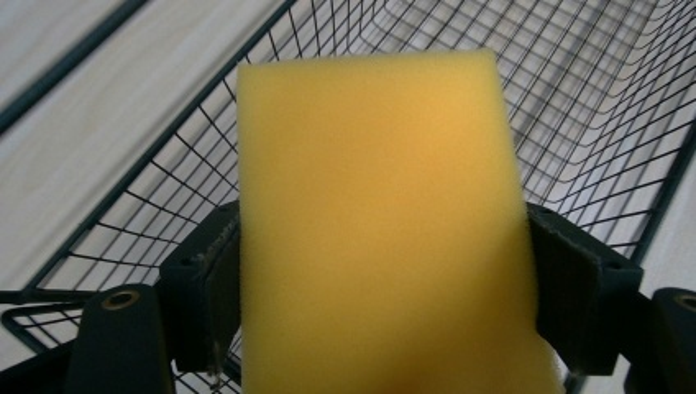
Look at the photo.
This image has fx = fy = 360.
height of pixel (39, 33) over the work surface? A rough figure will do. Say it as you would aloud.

Zero centimetres

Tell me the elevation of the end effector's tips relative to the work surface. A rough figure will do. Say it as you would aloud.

Eight centimetres

